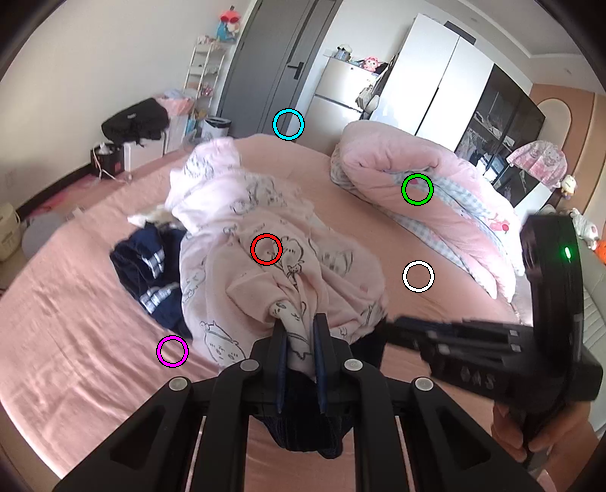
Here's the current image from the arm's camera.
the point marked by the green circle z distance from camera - 64.4 cm
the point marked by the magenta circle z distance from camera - 23.6 cm
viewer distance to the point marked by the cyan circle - 198.7 cm
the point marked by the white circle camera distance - 55.9 cm
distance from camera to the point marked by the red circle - 15.9 cm
